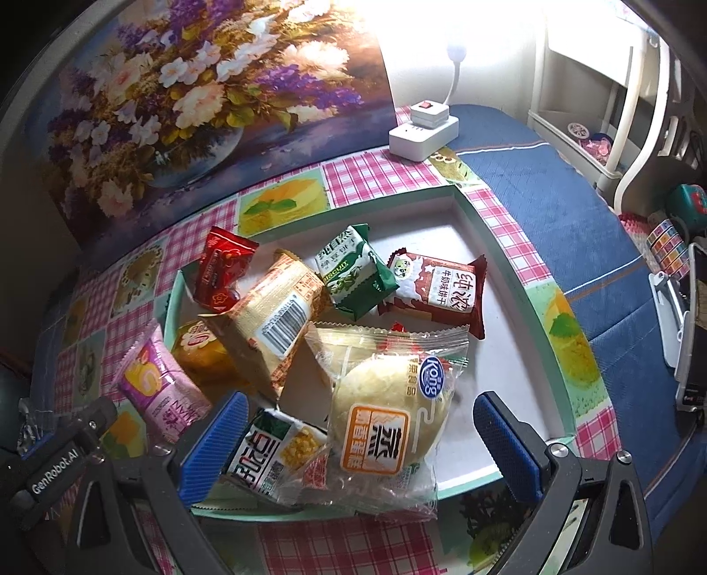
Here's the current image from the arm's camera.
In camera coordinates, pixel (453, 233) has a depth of 23cm.
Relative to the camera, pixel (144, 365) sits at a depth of 14cm.
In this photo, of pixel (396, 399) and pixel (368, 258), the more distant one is pixel (368, 258).
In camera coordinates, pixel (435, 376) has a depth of 12cm.
